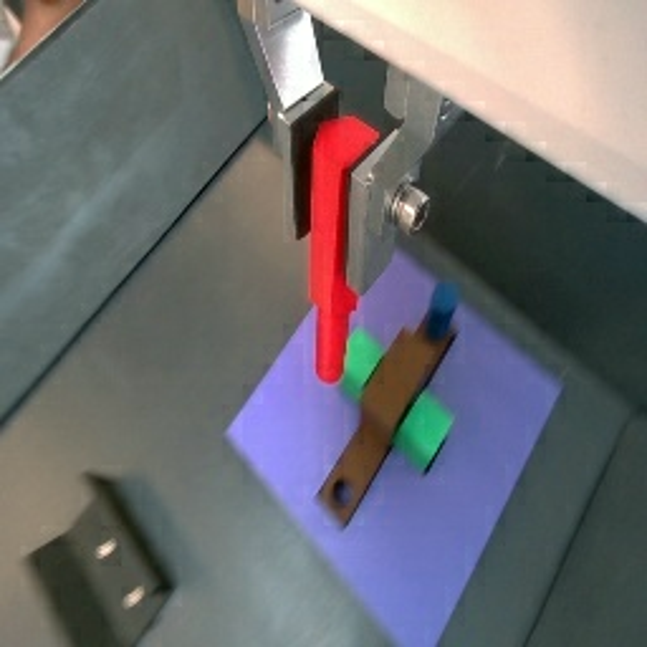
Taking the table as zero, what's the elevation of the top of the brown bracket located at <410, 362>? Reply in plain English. It reaches 13.3 cm.
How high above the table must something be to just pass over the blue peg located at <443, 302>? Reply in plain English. It reaches 12.2 cm.
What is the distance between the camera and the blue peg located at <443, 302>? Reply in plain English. Depth: 33.5 cm.
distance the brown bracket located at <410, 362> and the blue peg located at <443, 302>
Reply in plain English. Looks like 5.6 cm.
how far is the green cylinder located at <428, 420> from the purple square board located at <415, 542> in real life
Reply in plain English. Just about 8.7 cm.
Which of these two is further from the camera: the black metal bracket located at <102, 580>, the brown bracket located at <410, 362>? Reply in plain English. The black metal bracket lies farther out.
